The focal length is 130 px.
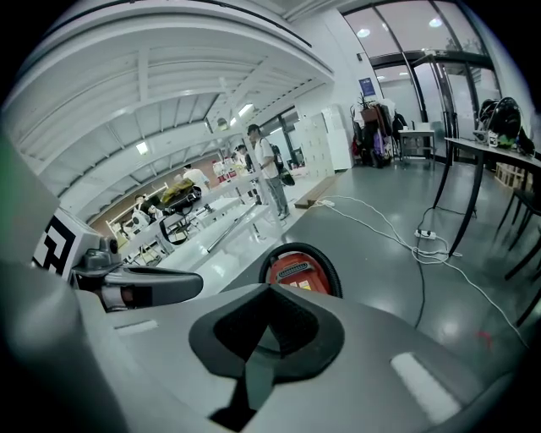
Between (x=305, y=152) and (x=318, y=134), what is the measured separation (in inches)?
27.66

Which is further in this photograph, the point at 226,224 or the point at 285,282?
the point at 226,224

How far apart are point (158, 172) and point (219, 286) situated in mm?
1361

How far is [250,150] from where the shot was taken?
1.089 metres

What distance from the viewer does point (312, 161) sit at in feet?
12.043

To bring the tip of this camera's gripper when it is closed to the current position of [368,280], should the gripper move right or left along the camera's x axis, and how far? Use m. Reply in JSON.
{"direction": "right", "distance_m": 0.646}

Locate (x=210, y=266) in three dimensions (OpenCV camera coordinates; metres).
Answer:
(-0.836, 0.659, 1.612)

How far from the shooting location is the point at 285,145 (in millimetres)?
4691

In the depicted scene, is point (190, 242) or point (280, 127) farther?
point (280, 127)

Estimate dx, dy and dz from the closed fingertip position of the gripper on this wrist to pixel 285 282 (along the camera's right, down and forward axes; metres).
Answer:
(0.060, 0.175, 0.321)

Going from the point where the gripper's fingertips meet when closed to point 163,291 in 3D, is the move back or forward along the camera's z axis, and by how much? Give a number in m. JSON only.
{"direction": "back", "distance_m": 0.021}

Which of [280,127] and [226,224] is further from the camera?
[280,127]

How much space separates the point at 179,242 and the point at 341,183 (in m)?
2.623

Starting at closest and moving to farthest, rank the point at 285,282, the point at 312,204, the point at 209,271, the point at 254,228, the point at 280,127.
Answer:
the point at 285,282
the point at 209,271
the point at 254,228
the point at 312,204
the point at 280,127

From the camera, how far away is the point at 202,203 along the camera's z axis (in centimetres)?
85.9

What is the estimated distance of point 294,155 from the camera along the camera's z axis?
15.718 feet

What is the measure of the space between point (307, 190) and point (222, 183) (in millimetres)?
2706

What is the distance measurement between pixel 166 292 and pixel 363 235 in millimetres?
1304

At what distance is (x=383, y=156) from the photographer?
85.80 inches

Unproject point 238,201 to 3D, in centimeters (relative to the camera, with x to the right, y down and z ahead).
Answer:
(-44.4, -24.4, 174.6)

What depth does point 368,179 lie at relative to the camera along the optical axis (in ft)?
6.384

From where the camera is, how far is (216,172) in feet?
3.300

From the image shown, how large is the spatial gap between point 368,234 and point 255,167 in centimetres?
120.7

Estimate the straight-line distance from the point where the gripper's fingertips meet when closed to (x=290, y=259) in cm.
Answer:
43.0

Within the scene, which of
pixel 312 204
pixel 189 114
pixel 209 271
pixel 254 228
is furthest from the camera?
pixel 312 204

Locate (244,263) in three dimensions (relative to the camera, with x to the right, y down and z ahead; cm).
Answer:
(-30.2, 51.8, 143.4)

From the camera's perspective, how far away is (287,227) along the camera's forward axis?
7.074 feet
